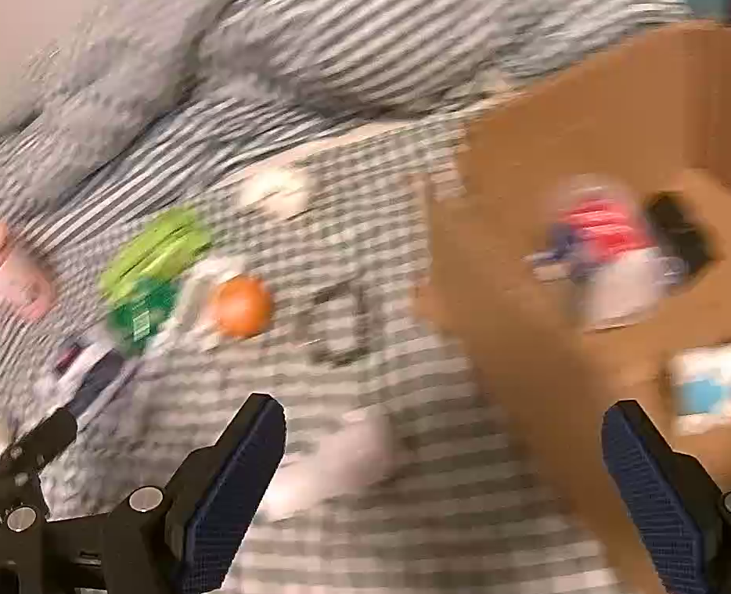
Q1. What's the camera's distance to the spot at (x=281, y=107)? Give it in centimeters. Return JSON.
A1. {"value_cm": 58.5}

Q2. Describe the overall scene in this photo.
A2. A gripper with dark jaws hovers over a bed or similar surface covered in checked fabric, with striped fabric bunched up behind it. Assorted small items, including a round orange object and a bright green one, are scattered on the left. On the right is an open cardboard box with several items inside, and the image is somewhat blurry.

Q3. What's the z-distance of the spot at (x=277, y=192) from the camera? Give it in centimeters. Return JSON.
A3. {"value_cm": 50.3}

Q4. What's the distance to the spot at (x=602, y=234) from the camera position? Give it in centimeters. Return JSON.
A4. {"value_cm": 25.9}

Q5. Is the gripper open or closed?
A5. The gripper is open.

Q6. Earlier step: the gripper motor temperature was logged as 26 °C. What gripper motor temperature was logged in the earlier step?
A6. The logged gripper motor temperature was 26 °C.

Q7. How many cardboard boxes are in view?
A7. There is one cardboard box.

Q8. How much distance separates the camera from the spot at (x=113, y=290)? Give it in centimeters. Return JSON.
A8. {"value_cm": 51.0}

